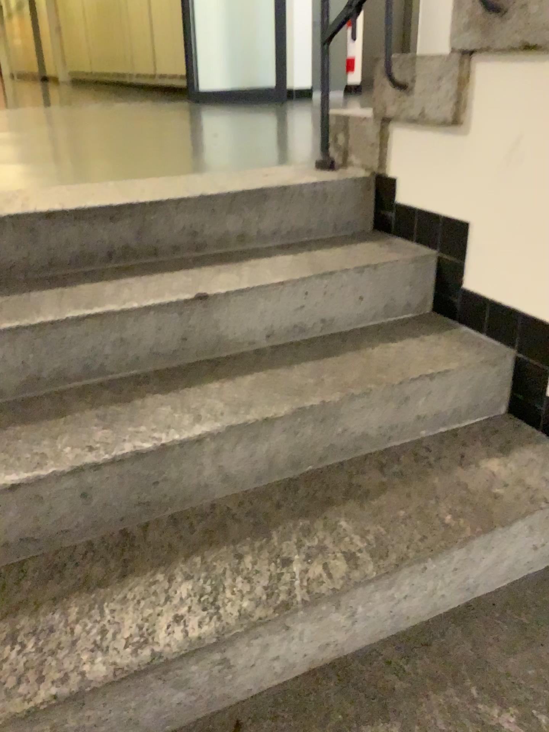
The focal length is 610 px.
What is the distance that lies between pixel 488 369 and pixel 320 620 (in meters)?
0.71

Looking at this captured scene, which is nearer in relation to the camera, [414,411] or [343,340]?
[414,411]

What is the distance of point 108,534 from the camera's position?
1.11 metres

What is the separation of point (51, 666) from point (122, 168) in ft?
4.96

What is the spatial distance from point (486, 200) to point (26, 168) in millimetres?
1478

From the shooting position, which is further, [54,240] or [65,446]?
[54,240]

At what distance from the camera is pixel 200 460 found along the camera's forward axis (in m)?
1.16

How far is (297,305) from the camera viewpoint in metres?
1.47

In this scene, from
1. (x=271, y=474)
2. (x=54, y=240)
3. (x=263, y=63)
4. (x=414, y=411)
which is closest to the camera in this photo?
(x=271, y=474)

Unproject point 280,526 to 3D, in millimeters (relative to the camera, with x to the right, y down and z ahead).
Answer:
(13, 311, 1130)

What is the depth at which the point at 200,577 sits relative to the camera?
1.02 metres

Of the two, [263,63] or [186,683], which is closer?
[186,683]

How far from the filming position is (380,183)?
5.77ft

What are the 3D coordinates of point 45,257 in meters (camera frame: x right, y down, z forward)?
(-0.54, -0.24, 1.45)

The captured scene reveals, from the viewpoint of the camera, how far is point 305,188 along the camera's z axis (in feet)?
5.62

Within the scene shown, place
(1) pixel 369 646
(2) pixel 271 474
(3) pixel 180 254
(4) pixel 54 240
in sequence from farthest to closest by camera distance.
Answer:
(3) pixel 180 254
(4) pixel 54 240
(2) pixel 271 474
(1) pixel 369 646

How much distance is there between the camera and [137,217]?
5.04 feet

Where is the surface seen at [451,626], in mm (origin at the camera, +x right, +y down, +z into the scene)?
(324, 487, 1110)

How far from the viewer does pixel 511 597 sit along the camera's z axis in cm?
117

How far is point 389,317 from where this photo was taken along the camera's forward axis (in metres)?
1.58

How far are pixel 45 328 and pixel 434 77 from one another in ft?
3.46

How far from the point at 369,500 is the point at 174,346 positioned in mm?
536

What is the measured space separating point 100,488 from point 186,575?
0.22 m
